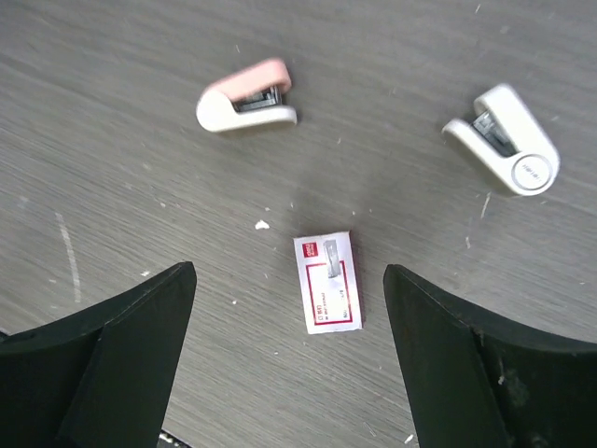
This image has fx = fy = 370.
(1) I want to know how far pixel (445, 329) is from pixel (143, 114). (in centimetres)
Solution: Going straight from pixel (445, 329) to pixel (143, 114) covers 27.7 cm.
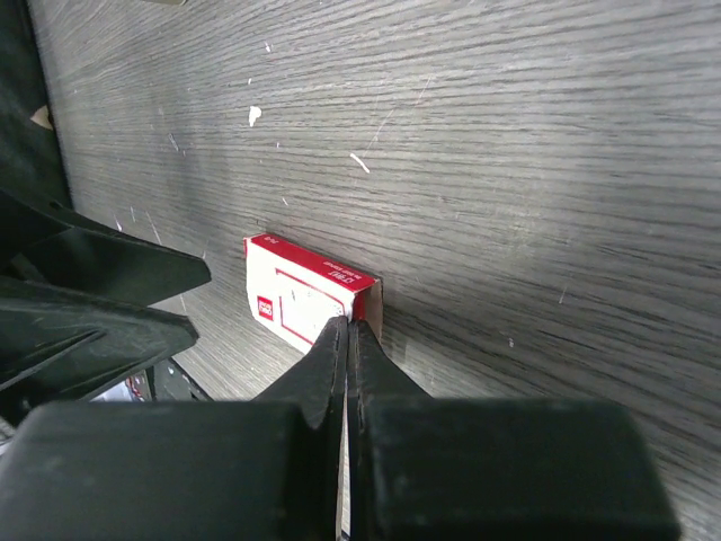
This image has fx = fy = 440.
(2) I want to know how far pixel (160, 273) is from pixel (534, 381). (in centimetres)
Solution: Going straight from pixel (160, 273) to pixel (534, 381) covers 19.2 cm.
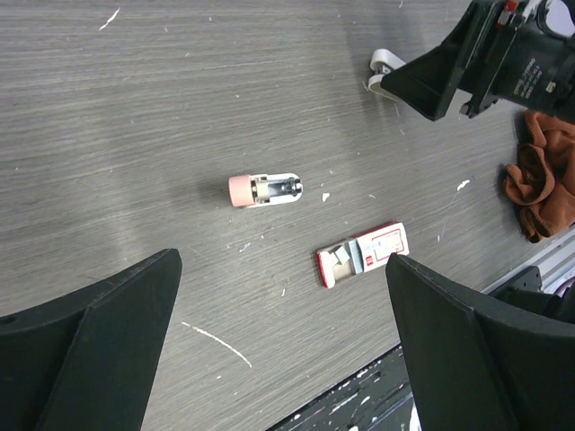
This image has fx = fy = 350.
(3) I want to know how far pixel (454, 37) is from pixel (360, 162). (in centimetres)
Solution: Going straight from pixel (454, 37) to pixel (360, 162) covers 14.8 cm.
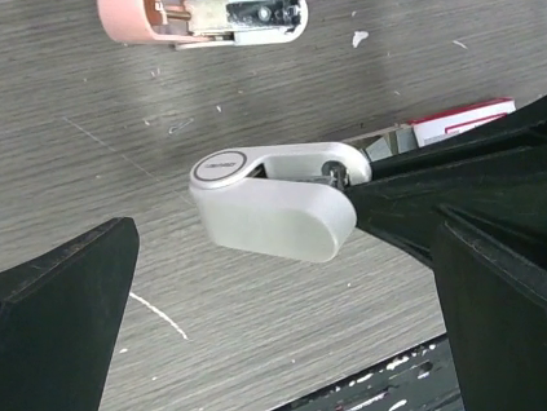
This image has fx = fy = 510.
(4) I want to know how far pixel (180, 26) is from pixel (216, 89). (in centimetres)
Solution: Going straight from pixel (180, 26) to pixel (216, 89) covers 4.5 cm.
